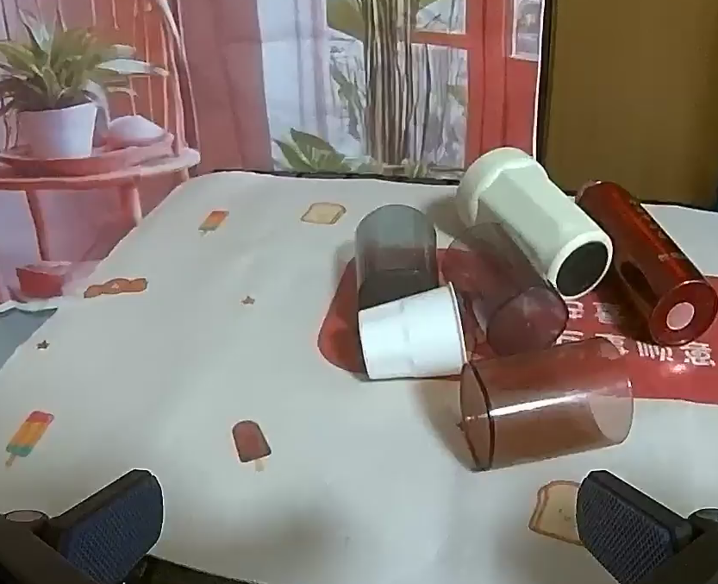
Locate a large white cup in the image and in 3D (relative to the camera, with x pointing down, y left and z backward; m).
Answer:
[538, 221], at (-0.056, -0.141, -0.493)

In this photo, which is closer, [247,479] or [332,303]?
[247,479]

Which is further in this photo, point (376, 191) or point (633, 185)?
point (633, 185)

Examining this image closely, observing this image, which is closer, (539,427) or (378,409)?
(539,427)

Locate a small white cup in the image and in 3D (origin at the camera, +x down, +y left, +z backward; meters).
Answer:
[410, 333], at (0.026, -0.033, -0.407)

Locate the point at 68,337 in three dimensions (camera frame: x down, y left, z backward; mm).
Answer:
(35, 237, -488)

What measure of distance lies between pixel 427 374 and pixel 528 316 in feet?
0.261

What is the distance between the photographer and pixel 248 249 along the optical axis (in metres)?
0.592

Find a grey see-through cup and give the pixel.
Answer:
[397, 254]

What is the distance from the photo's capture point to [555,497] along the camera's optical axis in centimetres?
34.8

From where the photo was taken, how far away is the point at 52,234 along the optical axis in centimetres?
96.5

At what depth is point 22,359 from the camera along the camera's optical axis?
0.464 m

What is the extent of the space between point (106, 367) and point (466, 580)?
0.302m

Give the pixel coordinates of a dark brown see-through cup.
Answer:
(508, 288)

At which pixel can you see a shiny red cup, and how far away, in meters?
[650,262], 0.463 meters

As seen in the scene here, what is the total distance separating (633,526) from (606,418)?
27.3cm

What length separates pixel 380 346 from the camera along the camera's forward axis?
1.348ft

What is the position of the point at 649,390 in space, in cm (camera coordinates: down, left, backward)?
(6.8, -20.4, -41.8)

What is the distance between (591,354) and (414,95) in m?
0.563

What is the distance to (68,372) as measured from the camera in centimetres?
45.3

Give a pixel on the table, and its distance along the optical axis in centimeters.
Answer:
(206, 361), 46.0 centimeters

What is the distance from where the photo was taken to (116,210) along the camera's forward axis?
936mm

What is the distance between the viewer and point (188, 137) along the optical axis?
0.887m
